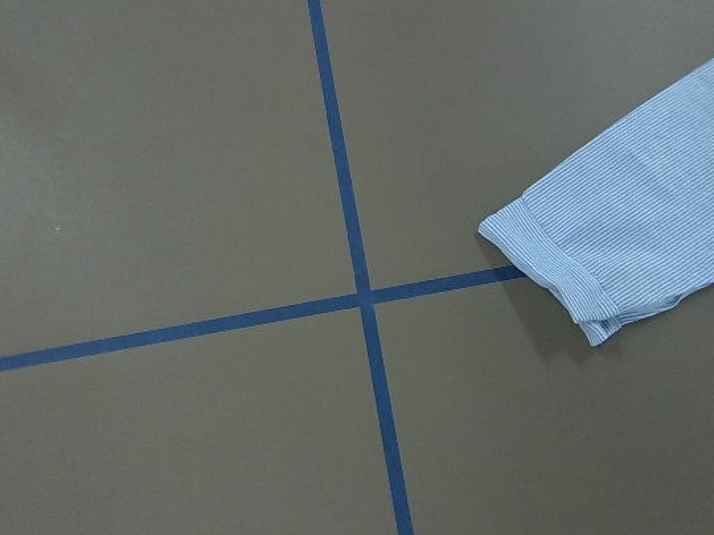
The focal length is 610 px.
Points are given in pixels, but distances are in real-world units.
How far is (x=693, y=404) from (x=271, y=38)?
1.343ft

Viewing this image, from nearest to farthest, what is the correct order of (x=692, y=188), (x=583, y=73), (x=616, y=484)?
1. (x=616, y=484)
2. (x=692, y=188)
3. (x=583, y=73)

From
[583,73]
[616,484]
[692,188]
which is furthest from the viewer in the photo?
[583,73]

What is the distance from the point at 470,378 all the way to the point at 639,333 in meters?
0.121

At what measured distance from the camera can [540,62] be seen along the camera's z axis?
0.469 meters

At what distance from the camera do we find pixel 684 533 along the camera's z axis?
387 millimetres

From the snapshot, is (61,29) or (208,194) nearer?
(208,194)

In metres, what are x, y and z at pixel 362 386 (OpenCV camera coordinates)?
(0.004, 0.081, 0.422)

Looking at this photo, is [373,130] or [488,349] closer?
[488,349]

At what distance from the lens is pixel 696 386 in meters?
0.407

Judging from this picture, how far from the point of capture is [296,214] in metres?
0.454

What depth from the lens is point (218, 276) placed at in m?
0.447

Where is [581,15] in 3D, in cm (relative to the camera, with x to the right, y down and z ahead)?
(17.7, -20.0, 47.6)

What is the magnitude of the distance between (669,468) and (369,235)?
0.253 metres

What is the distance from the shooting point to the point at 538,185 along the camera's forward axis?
17.48 inches

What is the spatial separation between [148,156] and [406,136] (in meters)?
0.197

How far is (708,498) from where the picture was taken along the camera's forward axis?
15.37 inches

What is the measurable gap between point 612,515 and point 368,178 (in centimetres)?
28.1

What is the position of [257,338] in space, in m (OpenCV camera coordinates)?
(-0.070, 0.050, 0.435)

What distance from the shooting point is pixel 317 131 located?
18.44 inches

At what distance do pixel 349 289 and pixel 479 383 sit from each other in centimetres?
11.0

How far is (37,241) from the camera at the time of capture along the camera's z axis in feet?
1.520

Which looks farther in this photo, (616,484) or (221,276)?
(221,276)
